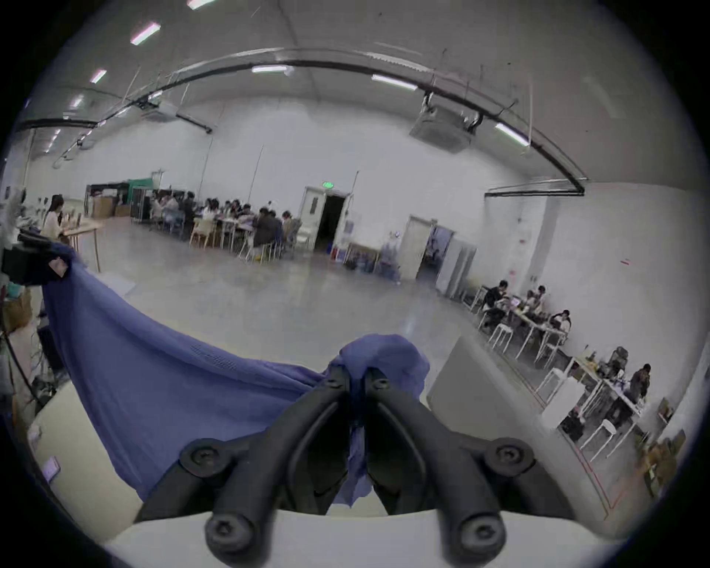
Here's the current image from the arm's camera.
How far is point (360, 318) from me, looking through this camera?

Approximately 132.5 inches.

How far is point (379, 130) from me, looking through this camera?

Approximately 221.6 inches.

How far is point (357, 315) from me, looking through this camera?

Approximately 134.2 inches.

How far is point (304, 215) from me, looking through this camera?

Approximately 257.0 inches.

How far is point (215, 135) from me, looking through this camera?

Approximately 214.3 inches.

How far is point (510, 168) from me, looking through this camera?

Approximately 224.8 inches.

